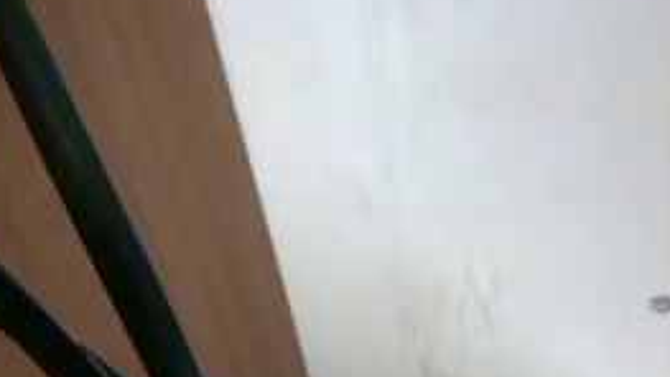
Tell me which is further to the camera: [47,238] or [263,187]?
[263,187]

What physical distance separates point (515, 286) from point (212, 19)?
32.6 centimetres

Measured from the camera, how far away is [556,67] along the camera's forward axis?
1.915ft

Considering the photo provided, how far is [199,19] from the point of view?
641mm

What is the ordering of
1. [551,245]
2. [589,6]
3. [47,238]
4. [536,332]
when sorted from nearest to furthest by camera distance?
[47,238] < [589,6] < [551,245] < [536,332]

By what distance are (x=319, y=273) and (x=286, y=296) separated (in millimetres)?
50

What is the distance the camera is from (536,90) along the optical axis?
1.961 ft

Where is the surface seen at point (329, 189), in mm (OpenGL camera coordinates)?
(-6, -3, -711)

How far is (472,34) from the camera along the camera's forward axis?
1.942 ft

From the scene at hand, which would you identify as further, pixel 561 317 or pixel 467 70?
pixel 561 317

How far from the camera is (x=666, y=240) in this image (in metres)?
0.625

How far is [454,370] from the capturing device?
0.778 metres

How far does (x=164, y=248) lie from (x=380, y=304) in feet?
0.783

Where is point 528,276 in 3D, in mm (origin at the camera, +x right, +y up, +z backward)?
(156, -73, -689)

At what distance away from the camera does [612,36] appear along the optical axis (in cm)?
56.1

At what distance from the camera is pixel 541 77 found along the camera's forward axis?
592mm

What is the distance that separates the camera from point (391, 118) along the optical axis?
2.135 ft

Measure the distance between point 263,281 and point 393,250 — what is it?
12.5 cm

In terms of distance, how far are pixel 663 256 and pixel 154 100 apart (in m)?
0.390

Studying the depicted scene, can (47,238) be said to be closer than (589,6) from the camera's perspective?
Yes

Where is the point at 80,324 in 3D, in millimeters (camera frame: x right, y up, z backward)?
(-167, -89, -524)

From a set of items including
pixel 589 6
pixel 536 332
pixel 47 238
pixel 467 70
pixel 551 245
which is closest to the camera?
pixel 47 238

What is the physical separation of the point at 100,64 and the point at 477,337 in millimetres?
408
